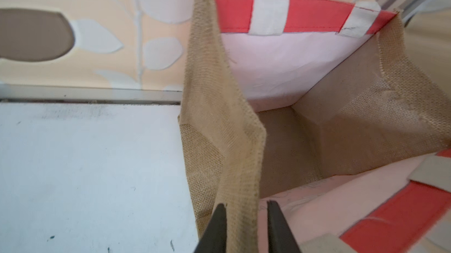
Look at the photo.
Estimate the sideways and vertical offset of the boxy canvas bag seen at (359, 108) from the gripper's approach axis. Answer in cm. You'd move 16.5 centimetres right and 2.8 centimetres down.
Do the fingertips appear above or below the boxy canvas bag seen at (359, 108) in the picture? In the picture, the fingertips are below the boxy canvas bag seen at (359, 108).
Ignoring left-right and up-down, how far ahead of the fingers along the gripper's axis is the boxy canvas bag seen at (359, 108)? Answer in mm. Around 176 millimetres forward.
